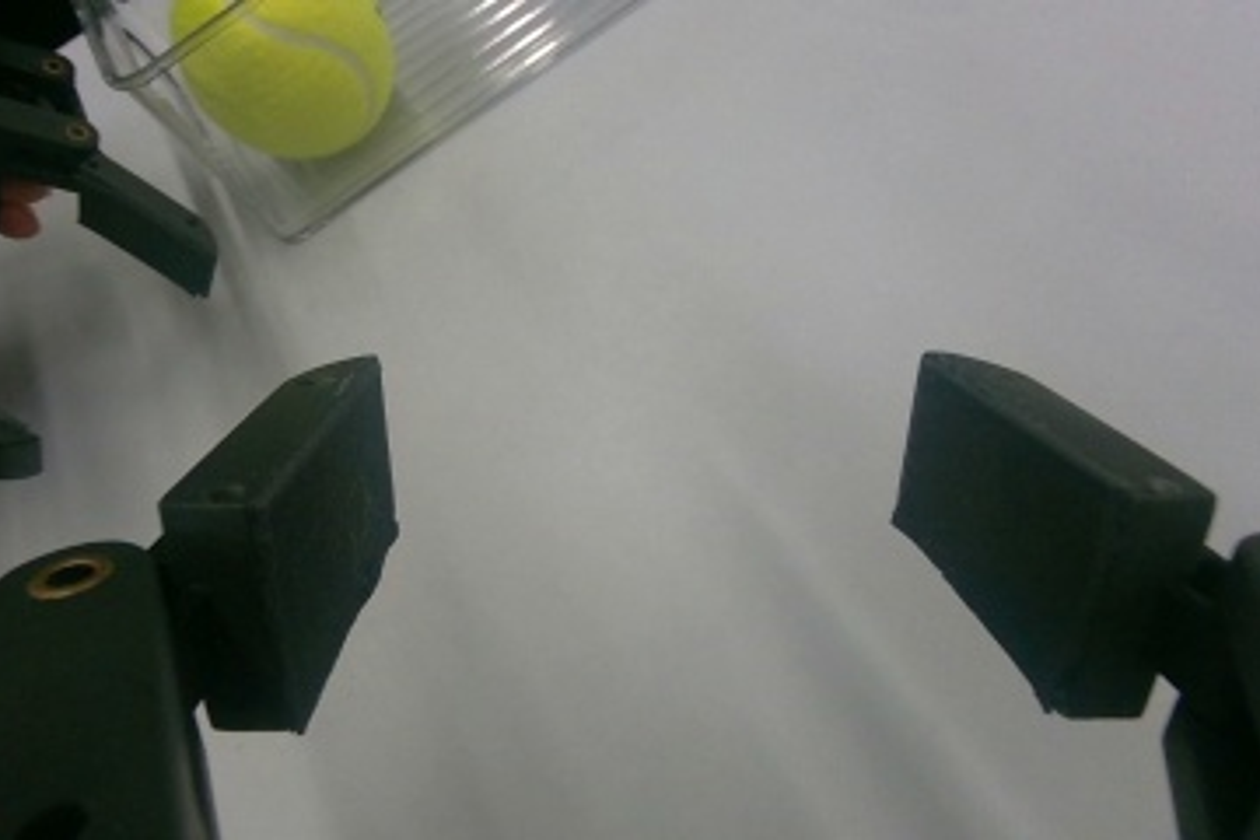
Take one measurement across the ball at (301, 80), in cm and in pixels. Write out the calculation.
Actual size ≈ 6.2 cm
Edge pixels: (187, 80), (393, 80)
Apparent size = 393 - 187 = 206 px
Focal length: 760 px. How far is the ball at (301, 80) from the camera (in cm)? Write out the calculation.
Depth = focal length * actual size / apparent size = 760 * 6.2 / 206 = 22.9 cm
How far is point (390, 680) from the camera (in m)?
0.187
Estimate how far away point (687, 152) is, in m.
0.234
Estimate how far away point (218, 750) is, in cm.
19.1
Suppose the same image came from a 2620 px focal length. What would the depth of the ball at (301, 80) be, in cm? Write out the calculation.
Depth = focal length * actual size / apparent size = 2620 * 6.2 / 206 = 78.9 cm
